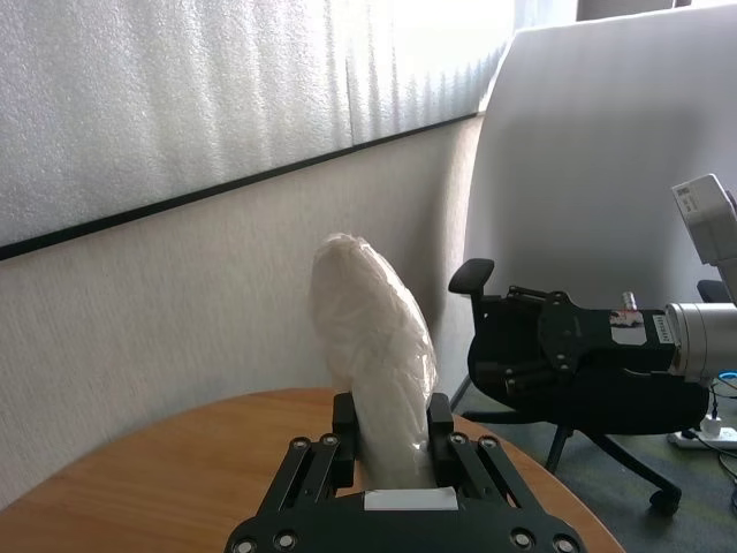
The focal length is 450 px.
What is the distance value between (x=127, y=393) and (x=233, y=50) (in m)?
0.440

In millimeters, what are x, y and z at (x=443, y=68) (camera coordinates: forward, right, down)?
(1072, 192, -507)

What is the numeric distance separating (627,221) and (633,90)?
29.7 centimetres

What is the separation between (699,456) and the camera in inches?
54.80

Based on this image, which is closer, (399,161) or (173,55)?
(173,55)

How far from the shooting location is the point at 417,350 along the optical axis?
0.564 feet

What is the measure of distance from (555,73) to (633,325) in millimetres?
975

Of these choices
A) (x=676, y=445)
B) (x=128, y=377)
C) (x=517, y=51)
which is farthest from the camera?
(x=676, y=445)

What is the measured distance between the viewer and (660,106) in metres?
0.994

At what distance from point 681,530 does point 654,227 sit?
2.665 feet

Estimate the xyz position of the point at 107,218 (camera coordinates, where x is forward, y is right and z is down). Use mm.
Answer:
(456, -260, -64)

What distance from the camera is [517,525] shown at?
9.6 centimetres

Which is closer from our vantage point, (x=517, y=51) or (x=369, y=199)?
(x=369, y=199)

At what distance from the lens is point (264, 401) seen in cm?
55.9

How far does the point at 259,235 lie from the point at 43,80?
335mm

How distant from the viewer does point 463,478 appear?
5.11 inches

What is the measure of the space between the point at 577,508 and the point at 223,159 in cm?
54.2

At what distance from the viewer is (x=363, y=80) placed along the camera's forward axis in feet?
2.646

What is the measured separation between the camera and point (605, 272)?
1.124 m

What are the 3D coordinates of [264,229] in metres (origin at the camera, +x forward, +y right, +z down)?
(0.691, -0.151, -0.079)

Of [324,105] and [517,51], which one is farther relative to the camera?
[517,51]

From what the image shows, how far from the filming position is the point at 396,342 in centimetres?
17.0

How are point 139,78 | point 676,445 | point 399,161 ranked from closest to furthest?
point 139,78 → point 399,161 → point 676,445
